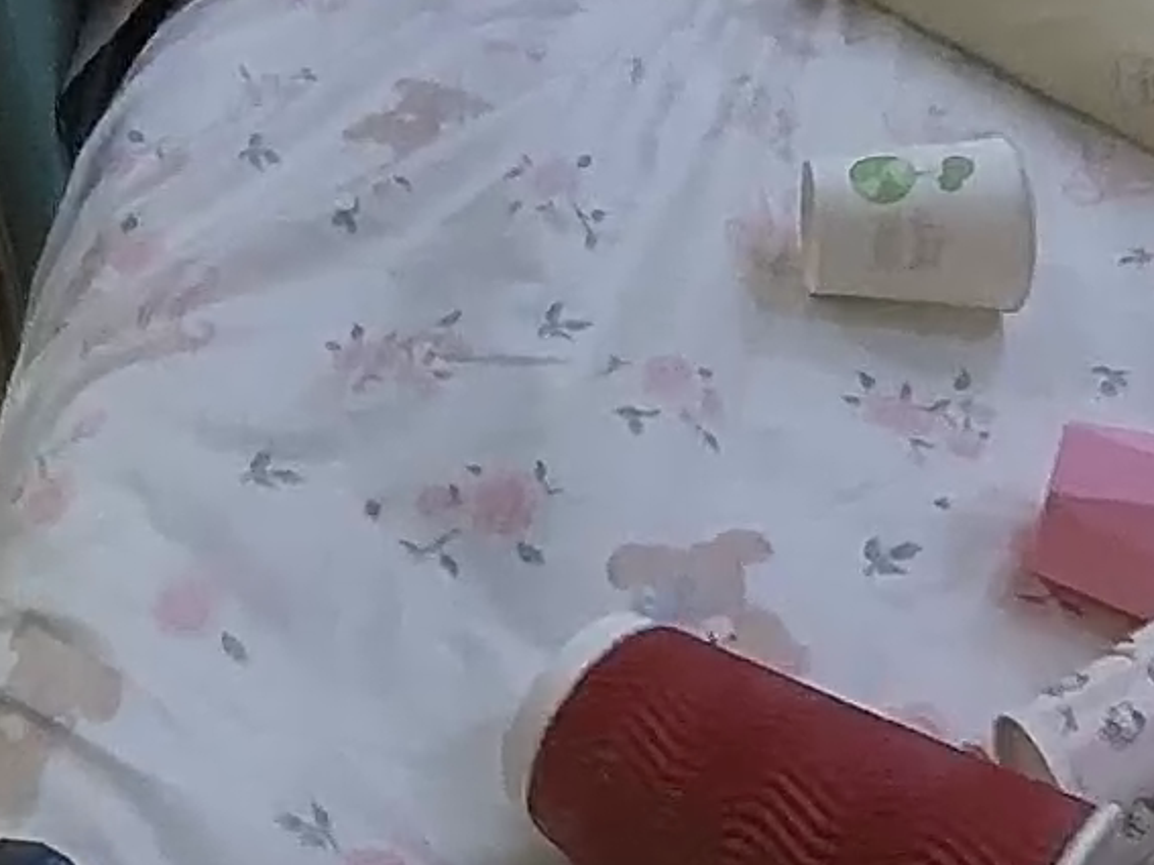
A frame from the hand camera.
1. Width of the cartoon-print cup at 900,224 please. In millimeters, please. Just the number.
57
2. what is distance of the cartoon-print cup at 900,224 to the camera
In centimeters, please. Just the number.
43.0
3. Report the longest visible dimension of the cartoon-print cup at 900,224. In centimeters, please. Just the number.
8.4
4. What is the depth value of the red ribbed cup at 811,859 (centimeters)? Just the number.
23.8
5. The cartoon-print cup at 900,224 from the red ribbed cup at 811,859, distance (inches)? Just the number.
10.3
